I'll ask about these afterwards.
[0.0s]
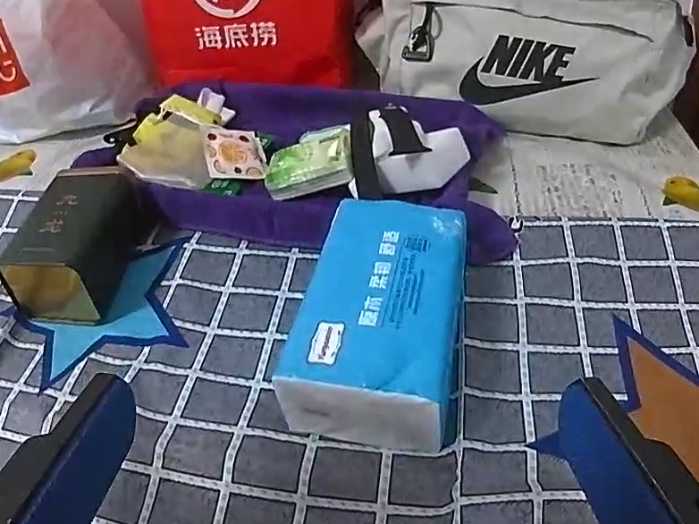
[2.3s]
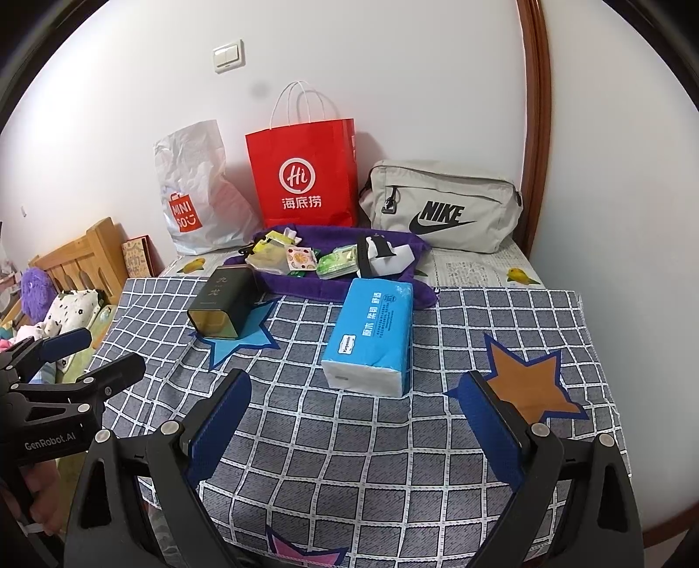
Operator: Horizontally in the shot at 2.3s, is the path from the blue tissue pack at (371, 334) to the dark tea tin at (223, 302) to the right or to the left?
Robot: Left
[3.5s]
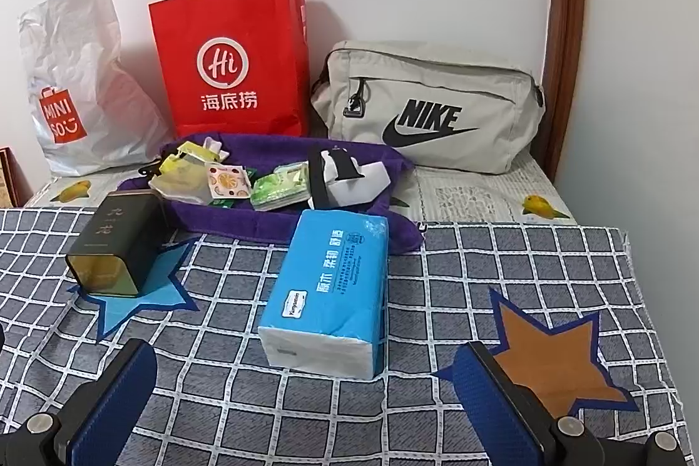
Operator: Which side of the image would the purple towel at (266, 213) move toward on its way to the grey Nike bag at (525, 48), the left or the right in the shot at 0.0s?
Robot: Right
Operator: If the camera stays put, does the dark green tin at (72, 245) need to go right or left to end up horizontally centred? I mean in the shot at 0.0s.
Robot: Right
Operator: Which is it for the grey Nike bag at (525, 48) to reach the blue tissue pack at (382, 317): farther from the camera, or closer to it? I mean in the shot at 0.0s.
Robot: Closer
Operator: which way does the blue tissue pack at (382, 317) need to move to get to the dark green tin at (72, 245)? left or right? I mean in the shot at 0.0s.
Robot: Left
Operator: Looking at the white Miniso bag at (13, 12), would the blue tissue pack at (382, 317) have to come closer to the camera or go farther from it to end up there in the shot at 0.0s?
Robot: Farther
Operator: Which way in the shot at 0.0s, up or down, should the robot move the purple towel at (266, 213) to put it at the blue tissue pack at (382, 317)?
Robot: Down
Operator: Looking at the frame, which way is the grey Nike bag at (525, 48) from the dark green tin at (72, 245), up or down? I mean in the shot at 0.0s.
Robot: Up
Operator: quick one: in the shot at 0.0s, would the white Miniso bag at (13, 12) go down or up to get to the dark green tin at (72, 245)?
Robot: Down
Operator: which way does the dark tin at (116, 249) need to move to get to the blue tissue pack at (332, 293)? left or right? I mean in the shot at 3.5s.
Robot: Right
